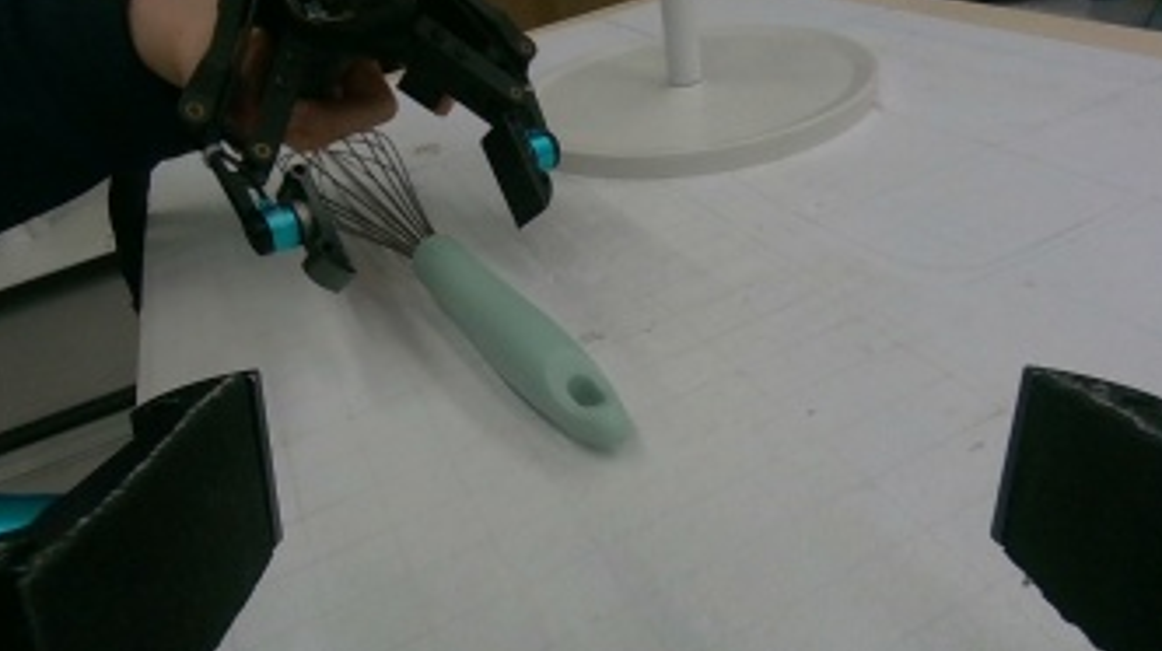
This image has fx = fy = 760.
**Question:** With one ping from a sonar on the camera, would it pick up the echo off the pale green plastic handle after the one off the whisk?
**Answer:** no

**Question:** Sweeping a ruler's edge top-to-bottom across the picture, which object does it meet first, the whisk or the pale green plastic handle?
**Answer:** the whisk

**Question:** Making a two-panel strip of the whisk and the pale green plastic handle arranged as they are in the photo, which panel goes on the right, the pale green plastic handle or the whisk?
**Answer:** the pale green plastic handle

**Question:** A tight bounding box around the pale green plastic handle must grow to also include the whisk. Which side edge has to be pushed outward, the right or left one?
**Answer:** left

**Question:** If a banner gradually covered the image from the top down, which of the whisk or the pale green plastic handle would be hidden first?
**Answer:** the whisk

